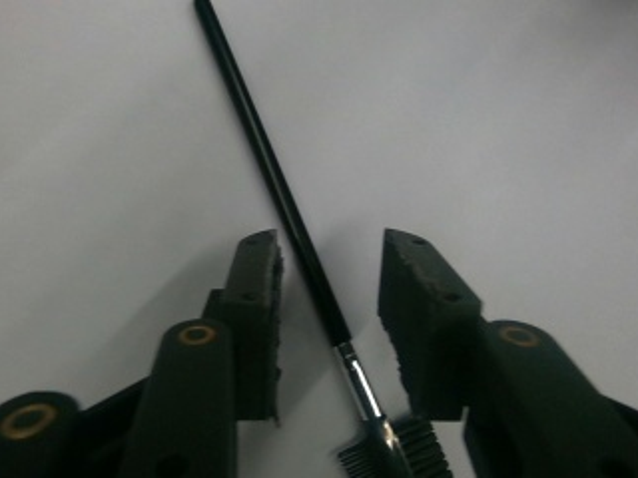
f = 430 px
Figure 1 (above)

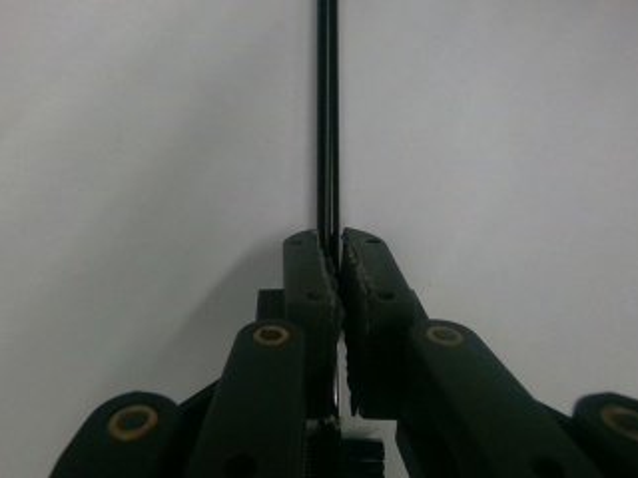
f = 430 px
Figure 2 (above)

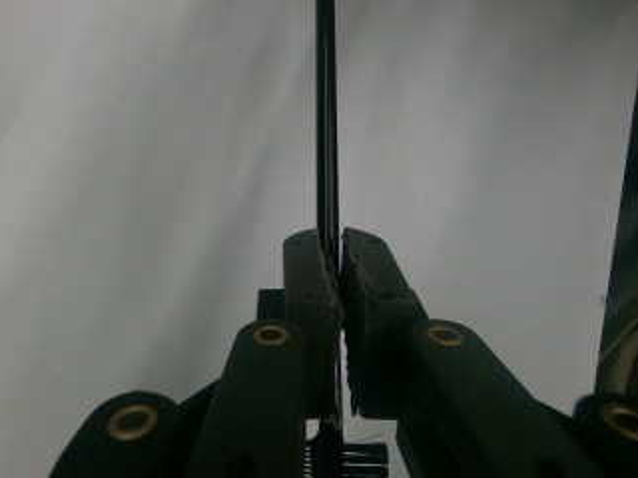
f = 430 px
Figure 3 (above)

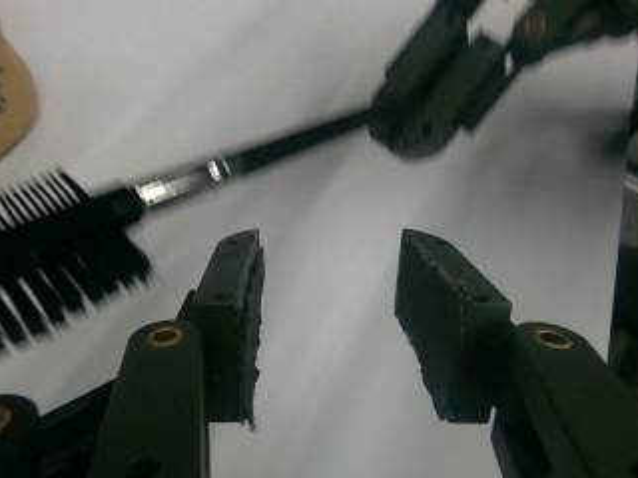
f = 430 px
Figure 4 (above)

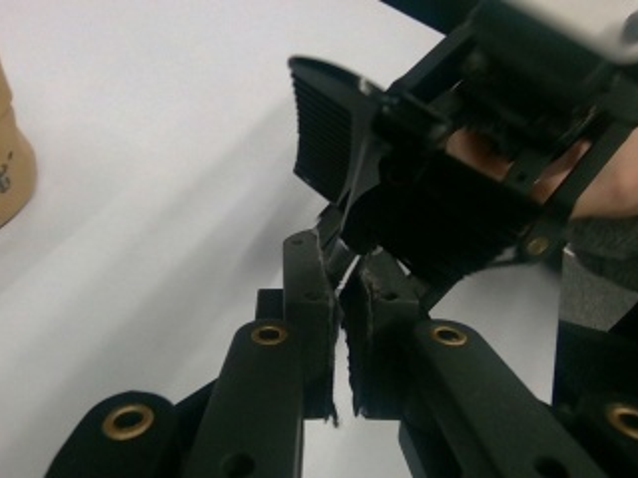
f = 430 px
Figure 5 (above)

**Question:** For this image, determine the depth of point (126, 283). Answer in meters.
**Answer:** 0.211 meters.

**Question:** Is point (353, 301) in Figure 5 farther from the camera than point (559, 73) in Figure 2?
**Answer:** No.

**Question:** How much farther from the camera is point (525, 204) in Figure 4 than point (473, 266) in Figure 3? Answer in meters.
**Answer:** 0.067 meters.

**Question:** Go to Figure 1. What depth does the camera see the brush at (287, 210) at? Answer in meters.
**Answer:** 0.125 meters.

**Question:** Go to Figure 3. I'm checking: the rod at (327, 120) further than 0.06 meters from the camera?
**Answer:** Yes.

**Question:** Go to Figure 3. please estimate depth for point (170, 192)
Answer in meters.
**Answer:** 0.183 meters.

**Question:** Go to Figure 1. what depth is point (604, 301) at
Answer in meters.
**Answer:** 0.133 meters.

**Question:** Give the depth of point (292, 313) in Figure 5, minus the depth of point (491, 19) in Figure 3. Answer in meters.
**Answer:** -0.148 meters.

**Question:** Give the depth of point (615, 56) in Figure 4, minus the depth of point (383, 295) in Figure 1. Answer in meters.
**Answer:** 0.252 meters.

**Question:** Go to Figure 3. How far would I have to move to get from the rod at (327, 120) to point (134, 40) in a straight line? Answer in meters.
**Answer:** 0.151 meters.

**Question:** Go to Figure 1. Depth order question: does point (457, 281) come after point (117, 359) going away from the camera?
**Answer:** No.

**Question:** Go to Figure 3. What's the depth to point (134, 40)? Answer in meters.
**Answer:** 0.201 meters.

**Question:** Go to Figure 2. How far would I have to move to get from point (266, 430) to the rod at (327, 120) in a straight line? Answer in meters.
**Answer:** 0.089 meters.

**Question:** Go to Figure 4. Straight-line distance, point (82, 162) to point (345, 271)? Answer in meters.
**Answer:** 0.138 meters.

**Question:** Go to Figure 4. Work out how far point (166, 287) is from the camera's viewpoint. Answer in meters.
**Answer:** 0.184 meters.

